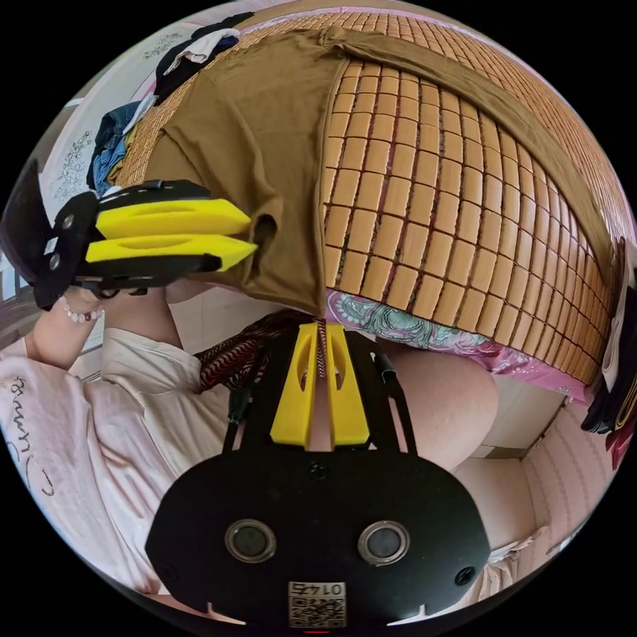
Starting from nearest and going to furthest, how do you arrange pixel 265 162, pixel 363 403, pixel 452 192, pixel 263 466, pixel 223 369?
1. pixel 263 466
2. pixel 363 403
3. pixel 452 192
4. pixel 265 162
5. pixel 223 369

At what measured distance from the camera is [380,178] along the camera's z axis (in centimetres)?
13.4

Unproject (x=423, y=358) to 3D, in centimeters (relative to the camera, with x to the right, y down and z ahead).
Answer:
(12.2, 3.9, 19.6)

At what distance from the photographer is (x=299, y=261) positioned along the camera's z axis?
0.603 ft

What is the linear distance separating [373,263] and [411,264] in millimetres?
35

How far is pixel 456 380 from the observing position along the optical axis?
0.523 ft

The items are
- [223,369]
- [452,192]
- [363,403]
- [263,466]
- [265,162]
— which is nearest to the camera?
[263,466]

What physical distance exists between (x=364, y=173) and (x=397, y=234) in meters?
0.068

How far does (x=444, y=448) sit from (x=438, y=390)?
59 mm

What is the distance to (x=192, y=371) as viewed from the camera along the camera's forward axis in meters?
0.306

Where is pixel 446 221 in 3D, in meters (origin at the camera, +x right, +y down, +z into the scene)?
(0.115, -0.092, 0.128)

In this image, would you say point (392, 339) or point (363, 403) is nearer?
point (363, 403)

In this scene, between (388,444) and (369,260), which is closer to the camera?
(388,444)

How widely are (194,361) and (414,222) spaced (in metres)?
0.411

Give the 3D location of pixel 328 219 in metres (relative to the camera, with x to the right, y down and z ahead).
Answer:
(0.010, -0.100, 0.161)

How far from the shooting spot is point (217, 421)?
0.217m

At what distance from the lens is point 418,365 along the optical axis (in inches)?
7.50

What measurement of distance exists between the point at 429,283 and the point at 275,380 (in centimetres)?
15.2

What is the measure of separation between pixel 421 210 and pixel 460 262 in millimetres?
59

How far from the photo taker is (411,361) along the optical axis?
0.201 m

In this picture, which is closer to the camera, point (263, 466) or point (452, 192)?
point (263, 466)

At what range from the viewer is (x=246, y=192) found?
0.171m

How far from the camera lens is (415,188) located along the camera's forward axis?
128 mm
